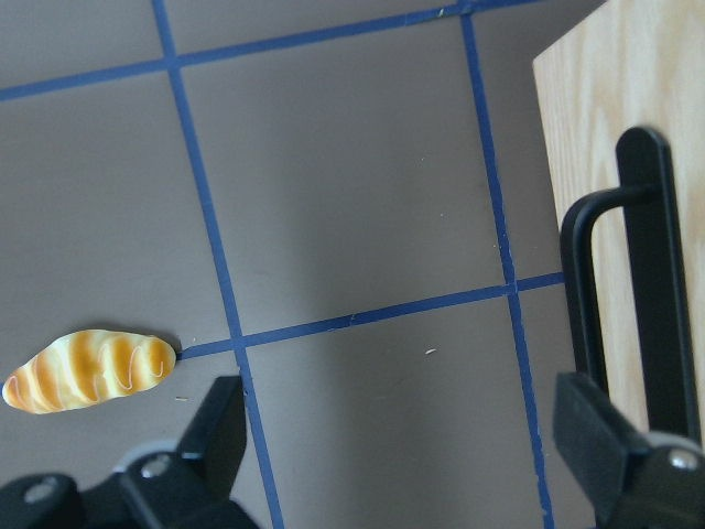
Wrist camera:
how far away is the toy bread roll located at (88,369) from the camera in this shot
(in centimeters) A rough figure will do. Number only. 40
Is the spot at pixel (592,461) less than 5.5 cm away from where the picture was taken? no
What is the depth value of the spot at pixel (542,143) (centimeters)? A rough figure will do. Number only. 43
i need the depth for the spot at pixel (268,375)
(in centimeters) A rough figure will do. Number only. 44
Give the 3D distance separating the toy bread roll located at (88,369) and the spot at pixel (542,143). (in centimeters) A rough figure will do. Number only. 40
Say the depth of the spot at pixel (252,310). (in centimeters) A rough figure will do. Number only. 43
